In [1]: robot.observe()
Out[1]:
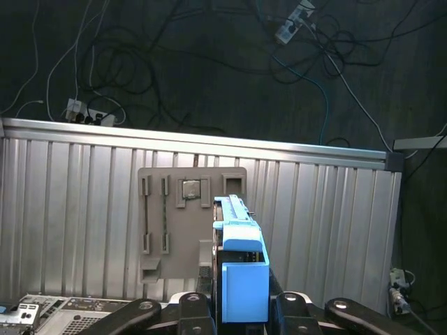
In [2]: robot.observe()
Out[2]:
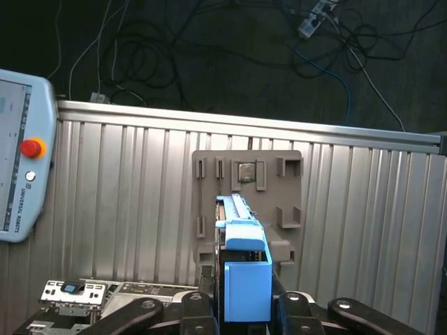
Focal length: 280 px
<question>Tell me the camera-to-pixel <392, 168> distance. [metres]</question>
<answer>approx. 0.54 m</answer>
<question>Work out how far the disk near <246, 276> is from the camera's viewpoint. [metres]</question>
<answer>approx. 0.12 m</answer>
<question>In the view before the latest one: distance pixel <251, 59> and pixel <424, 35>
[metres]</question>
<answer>approx. 0.85 m</answer>
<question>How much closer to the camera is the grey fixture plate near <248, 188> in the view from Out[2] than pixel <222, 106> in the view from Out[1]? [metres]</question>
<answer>0.80 m</answer>
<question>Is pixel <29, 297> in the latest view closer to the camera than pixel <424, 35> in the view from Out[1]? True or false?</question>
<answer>true</answer>
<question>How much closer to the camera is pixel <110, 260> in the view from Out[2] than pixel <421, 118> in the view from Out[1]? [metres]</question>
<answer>0.84 m</answer>
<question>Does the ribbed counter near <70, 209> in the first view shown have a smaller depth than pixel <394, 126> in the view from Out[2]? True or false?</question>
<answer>true</answer>
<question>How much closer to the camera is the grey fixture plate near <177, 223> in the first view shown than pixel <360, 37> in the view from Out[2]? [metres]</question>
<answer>0.79 m</answer>
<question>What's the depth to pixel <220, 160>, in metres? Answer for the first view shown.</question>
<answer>approx. 0.53 m</answer>
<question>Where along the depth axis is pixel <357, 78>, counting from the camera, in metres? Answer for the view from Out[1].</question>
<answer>approx. 1.34 m</answer>
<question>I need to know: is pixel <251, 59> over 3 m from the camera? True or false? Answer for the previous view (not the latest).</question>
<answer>false</answer>
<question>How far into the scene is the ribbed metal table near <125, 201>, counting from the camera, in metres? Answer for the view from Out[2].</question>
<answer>approx. 0.52 m</answer>
